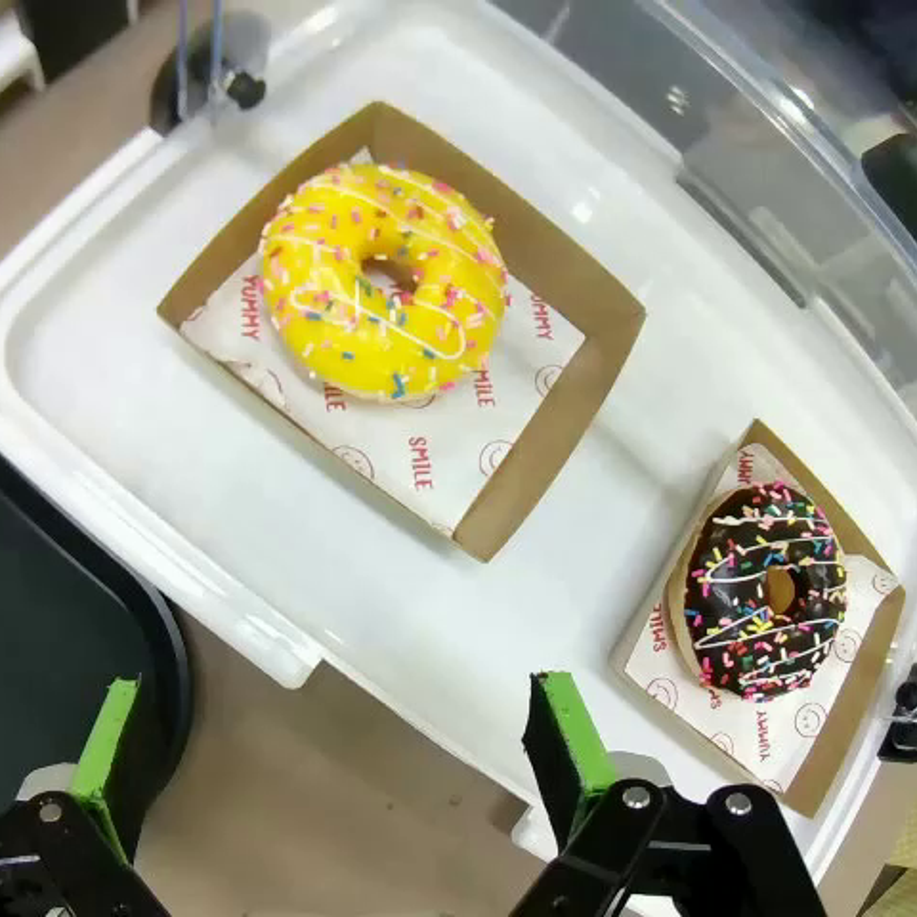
If the dark sprinkled donut near <757, 616> were picked up and set down at the yellow donut near <383, 344>, it would have traveled across the image to the left.
Vertical direction in the photo, the yellow donut near <383, 344> to the dark sprinkled donut near <757, 616>: down.
